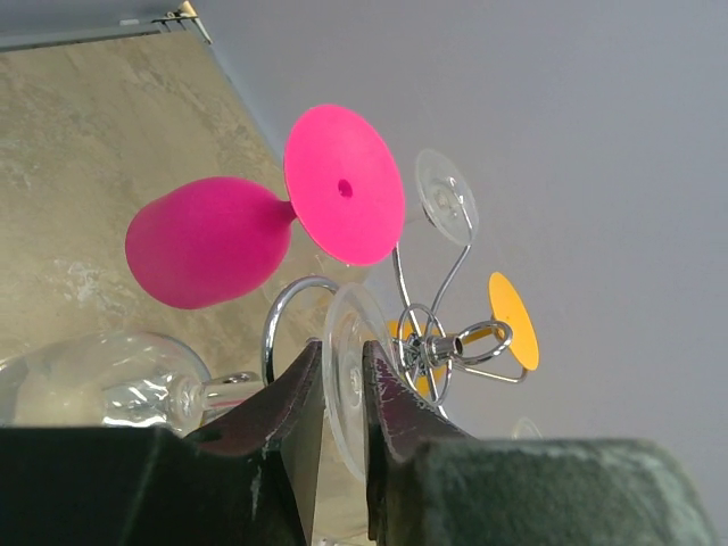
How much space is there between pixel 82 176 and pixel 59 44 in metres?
0.152

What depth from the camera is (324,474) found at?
1.884ft

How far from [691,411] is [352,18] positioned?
758 millimetres

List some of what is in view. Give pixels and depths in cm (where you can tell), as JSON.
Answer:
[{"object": "rack", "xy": [438, 347], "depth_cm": 23.2}, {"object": "wine glass", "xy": [102, 387]}, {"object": "pink glass", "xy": [211, 256]}]

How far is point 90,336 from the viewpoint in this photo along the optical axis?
404mm

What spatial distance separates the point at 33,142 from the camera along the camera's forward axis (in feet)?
1.351

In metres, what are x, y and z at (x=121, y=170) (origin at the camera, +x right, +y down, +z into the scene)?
(-0.269, -0.115, 0.474)

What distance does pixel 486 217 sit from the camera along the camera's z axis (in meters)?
0.639

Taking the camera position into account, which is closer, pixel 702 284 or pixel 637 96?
pixel 637 96

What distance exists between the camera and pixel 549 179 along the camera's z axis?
0.579 m

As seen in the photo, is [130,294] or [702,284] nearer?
[130,294]

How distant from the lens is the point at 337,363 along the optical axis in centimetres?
14.2

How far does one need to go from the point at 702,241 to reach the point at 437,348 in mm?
501

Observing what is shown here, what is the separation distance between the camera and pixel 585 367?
0.706m

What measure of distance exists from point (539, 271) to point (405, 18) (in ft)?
1.276

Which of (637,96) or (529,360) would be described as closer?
(529,360)

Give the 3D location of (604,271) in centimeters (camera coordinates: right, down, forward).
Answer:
(32.8, -0.8, 61.4)

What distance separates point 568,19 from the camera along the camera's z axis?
1.590 ft
